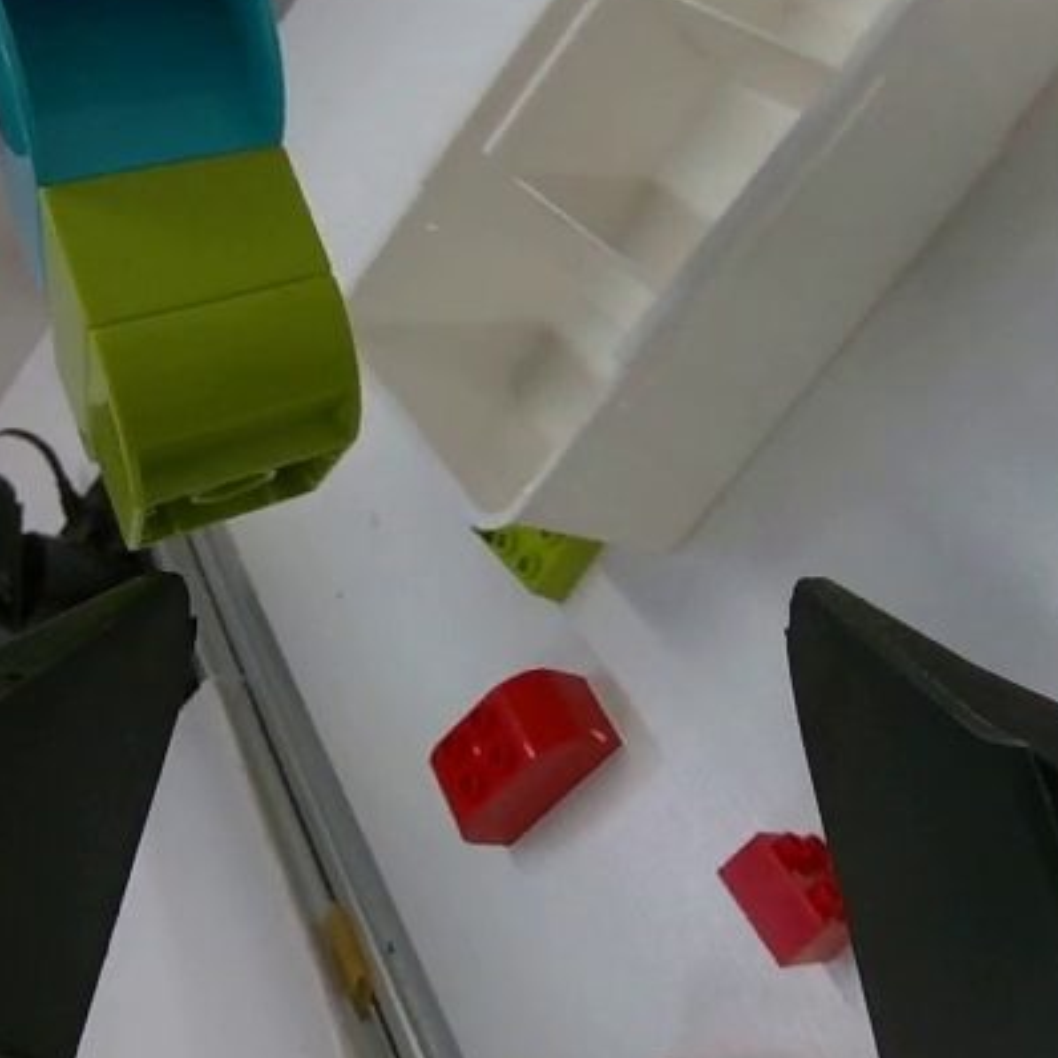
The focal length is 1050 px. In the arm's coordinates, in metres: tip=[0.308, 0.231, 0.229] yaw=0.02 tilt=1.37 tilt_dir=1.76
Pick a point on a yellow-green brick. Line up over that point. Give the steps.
Yellow-green brick: at (198, 338)
Going straight down, the gripper lands at: (969, 775)
Error right in the picture ≈ -0.007 m
Error up in the picture ≈ 0.022 m
Picture right, in the arm's axes = (cos(yaw), sin(yaw)) = (cos(0.02), sin(0.02)) = (1.000, 0.020)
Picture up, in the arm's axes = (-sin(yaw), cos(yaw)) = (-0.020, 1.000)
Move = error right × picture right + error up × picture up = -0.007 × (1.000, 0.020) + 0.022 × (-0.020, 1.000) = (-0.007, 0.022) m
New position = tip + move = (0.308, 0.231) + (-0.007, 0.022) = (0.301, 0.253) m
Length of the move = √((-0.007)² + 0.022²) = 0.023 m
Already lined up (within 0.02 m)? 0.023 ≥ 0.02, so no
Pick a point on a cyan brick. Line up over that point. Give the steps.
Cyan brick: at (118, 19)
Going straight down, the gripper lands at: (969, 775)
Error right in the picture ≈ -0.001 m
Error up in the picture ≈ 0.055 m
Picture right, in the arm's axes = (cos(yaw), sin(yaw)) = (cos(0.02), sin(0.02)) = (1.000, 0.020)
Picture up, in the arm's axes = (-sin(yaw), cos(yaw)) = (-0.020, 1.000)
Move = error right × picture right + error up × picture up = -0.001 × (1.000, 0.020) + 0.055 × (-0.020, 1.000) = (-0.002, 0.055) m
New position = tip + move = (0.308, 0.231) + (-0.002, 0.055) = (0.306, 0.286) m
Length of the move = √((-0.002)² + 0.055²) = 0.055 m
Already lined up (within 0.02 m)? 0.055 ≥ 0.02, so no
